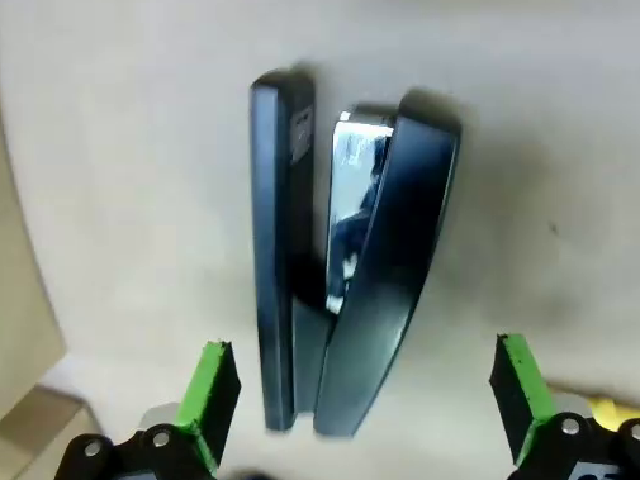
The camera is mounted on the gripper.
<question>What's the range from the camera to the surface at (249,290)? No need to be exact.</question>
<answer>Estimated at 18cm.</answer>
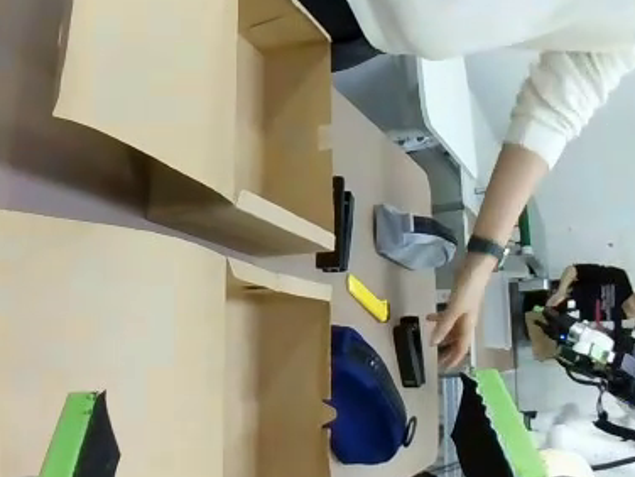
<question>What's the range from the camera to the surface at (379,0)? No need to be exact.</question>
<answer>Estimated at 80cm.</answer>
